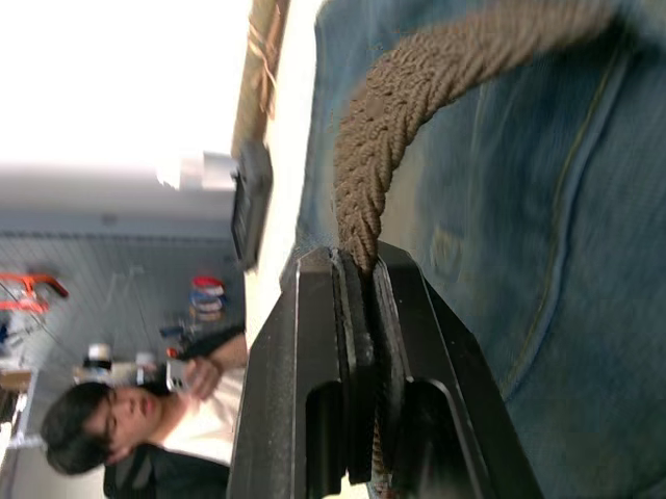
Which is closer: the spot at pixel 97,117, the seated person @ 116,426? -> The spot at pixel 97,117 is closer.
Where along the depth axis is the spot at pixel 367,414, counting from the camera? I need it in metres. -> I'd estimate 0.062 metres.
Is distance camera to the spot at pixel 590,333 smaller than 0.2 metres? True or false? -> True
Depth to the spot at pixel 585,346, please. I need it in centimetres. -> 10.0 centimetres.
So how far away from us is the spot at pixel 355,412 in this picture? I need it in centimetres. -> Maybe 6.1 centimetres.
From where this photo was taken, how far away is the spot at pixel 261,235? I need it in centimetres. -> Its depth is about 63.6 centimetres.
